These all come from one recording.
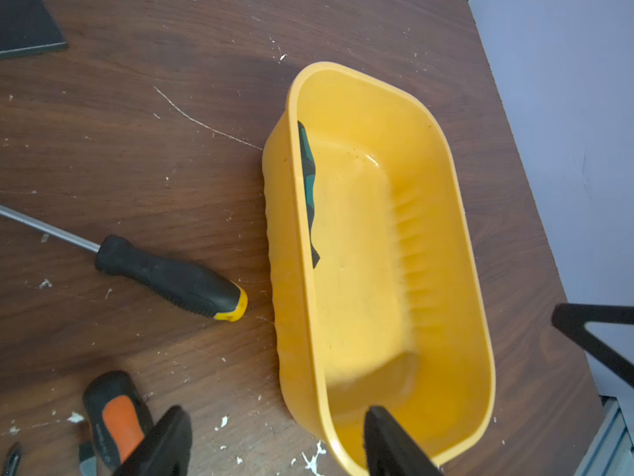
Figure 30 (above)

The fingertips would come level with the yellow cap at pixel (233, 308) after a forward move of 7.9 cm.
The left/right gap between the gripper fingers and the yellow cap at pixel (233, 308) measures 2.5 cm left.
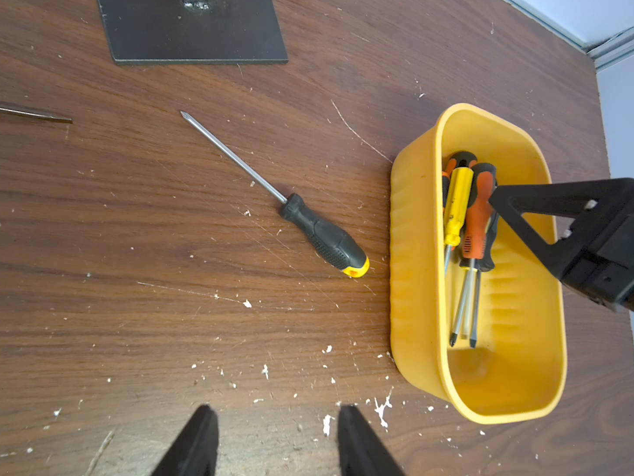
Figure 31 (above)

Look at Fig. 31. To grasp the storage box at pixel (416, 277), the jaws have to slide right.
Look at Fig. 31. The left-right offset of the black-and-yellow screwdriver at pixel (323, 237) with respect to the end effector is 4.1 cm right.
